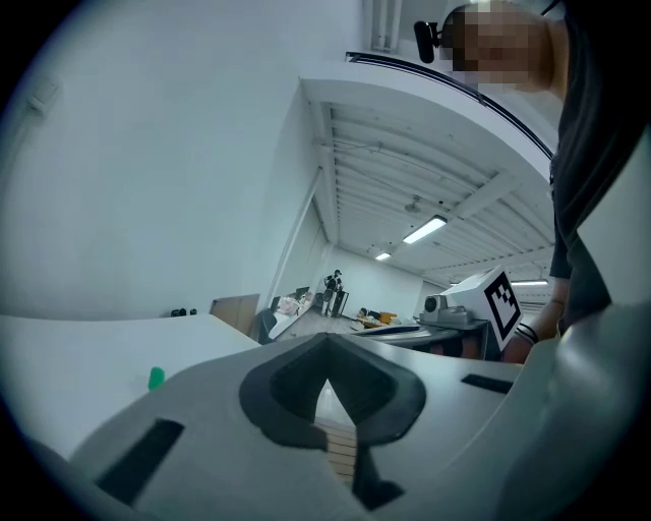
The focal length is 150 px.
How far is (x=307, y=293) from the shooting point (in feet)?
14.594

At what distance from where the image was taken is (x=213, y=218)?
2.263ft

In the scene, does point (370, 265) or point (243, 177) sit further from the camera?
point (370, 265)

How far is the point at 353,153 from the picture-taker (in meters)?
1.726

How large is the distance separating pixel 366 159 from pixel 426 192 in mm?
978

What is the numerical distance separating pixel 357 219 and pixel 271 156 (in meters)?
2.883

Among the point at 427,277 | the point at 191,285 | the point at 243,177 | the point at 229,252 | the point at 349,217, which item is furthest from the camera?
the point at 427,277

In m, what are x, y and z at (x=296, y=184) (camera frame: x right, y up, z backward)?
(-0.289, 0.755, -1.490)

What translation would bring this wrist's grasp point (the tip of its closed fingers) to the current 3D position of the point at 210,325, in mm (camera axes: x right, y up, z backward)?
(-510, -244, -441)

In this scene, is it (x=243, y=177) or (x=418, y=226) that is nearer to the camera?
(x=243, y=177)

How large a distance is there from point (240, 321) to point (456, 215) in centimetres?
286.6

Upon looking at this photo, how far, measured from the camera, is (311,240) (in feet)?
11.087

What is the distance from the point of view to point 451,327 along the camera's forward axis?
0.120 meters

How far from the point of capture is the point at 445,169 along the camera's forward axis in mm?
1348

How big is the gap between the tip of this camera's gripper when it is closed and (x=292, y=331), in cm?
365.5

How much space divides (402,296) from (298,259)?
11.524 ft

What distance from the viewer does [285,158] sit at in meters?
1.111

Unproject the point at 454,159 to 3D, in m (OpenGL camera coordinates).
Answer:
(1.376, 1.046, -1.173)

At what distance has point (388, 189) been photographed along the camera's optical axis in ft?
7.132

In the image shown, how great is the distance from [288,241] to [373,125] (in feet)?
5.199

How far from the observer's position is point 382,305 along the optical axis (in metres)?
4.421

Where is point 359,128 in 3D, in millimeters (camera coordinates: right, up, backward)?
(377, 1387, -1346)

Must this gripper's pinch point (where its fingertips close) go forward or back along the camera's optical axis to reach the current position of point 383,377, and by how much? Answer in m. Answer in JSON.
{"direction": "back", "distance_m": 0.055}

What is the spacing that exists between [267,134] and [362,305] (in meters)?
4.552

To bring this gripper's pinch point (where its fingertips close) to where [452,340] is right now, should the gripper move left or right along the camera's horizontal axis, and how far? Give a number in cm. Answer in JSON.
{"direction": "right", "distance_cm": 10.3}

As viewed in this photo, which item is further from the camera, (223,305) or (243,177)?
(223,305)

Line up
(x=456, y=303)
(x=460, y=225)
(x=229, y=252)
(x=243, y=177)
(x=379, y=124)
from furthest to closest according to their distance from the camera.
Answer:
(x=460, y=225), (x=379, y=124), (x=229, y=252), (x=243, y=177), (x=456, y=303)
